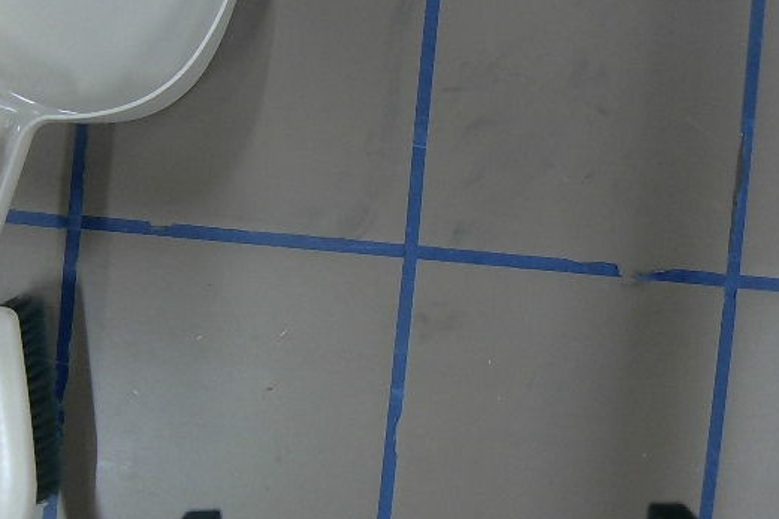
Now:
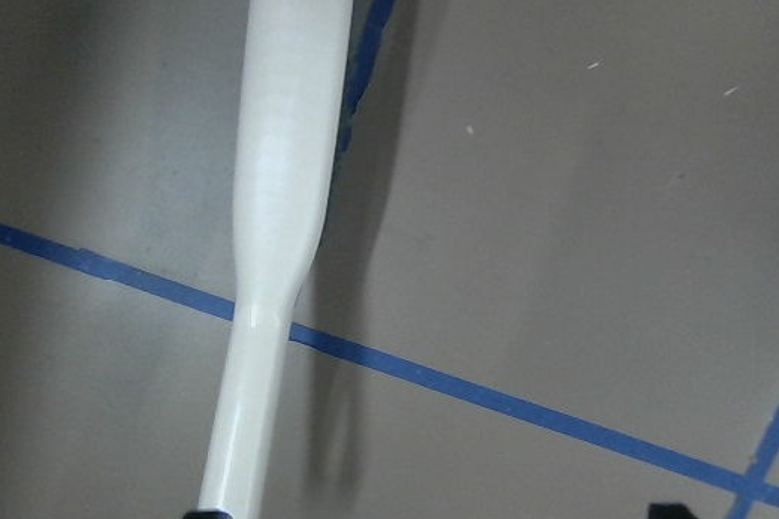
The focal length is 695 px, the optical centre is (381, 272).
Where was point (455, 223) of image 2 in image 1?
[142, 451]
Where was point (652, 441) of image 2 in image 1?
out of view
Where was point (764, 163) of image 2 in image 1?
[317, 369]
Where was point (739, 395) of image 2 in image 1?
[351, 514]
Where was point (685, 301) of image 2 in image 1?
[298, 463]
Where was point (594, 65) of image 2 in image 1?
[199, 338]
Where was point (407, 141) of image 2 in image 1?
[100, 408]
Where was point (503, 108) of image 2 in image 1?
[152, 375]
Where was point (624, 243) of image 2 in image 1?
[249, 437]
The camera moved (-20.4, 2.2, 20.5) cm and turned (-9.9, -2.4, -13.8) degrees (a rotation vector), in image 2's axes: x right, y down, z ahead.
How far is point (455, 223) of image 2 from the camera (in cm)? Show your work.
Match in image 1: (142, 451)
Lens distortion: small
With the camera's turn undone = (142, 451) rotated by (9.9, 2.4, 13.8) degrees = (158, 271)
Parallax in x = 158 - 455 = -297 px
Pixels from centre = 158 - 381 = -223 px
Depth = (focal length × move right - pixels from centre × move ahead) / parallax = (695 × (-20.4) - (-223) × 20.5) / (-297) = (-14178 - (-4571.5)) / (-297) = -9606.5 / (-297) = 32.3 cm
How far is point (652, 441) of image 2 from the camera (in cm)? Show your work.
Match in image 1: out of view, so can't triangulate
Estimated depth ≈ 34.1 cm
